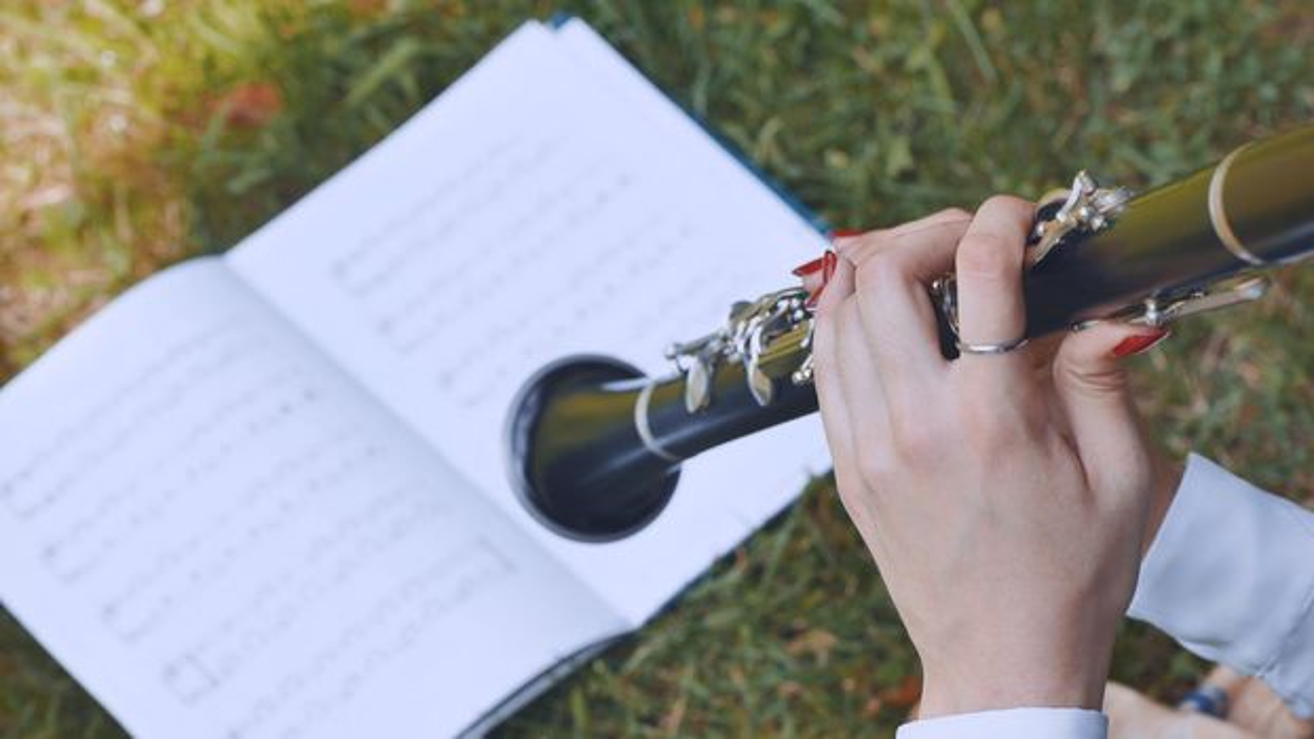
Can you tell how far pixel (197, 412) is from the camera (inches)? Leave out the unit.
33.1
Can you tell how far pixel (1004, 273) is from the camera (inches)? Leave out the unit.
21.1
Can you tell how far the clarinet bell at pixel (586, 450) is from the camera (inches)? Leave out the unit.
31.3
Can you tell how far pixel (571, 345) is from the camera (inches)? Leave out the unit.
34.6
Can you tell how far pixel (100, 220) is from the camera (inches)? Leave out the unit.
38.4
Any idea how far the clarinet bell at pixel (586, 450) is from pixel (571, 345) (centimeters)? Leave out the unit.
9.5
